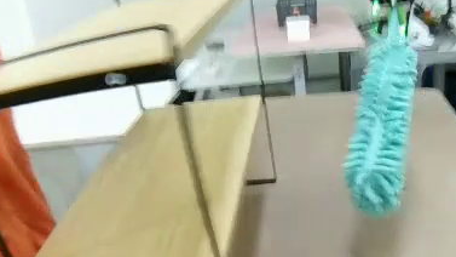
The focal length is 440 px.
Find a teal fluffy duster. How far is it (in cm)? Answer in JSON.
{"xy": [374, 166], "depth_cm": 49.7}
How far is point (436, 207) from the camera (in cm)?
64.5
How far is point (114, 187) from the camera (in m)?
0.49
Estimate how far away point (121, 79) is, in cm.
25.4
